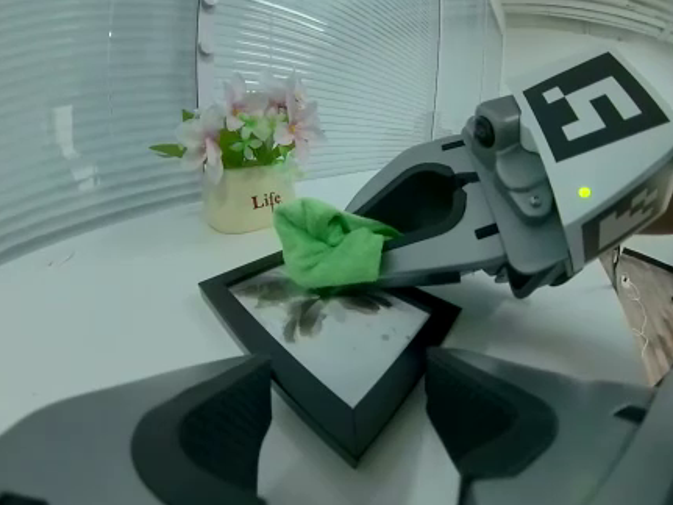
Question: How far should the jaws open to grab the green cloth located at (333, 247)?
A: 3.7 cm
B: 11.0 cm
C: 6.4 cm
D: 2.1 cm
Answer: C

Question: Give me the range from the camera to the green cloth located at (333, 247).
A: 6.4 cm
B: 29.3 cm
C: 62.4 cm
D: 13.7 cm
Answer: D

